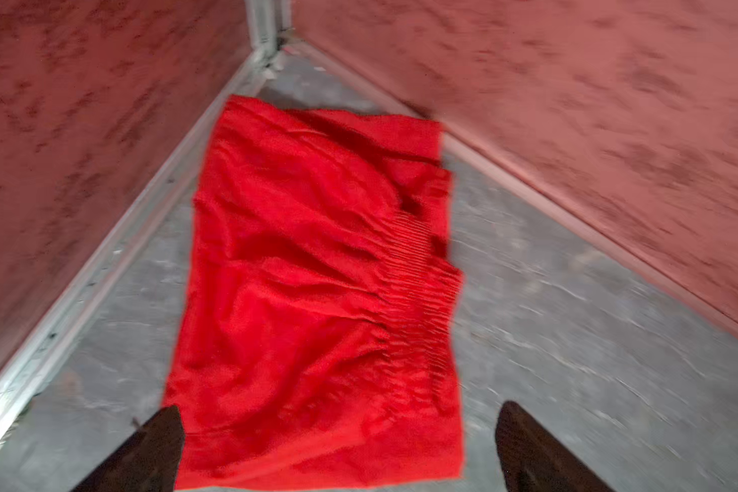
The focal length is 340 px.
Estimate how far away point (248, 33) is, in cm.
43.3
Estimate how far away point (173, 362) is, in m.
0.29
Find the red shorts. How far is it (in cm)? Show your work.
Location: (313, 387)
Opposite edges: (188, 293), (457, 293)
Size in pixels = 457 - 188 = 269 px
True size ≈ 26.0 cm
Distance from the camera = focal length × true size / size in pixels = 340 × 26.0 / 269 = 32.9 cm
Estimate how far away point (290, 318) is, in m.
0.32
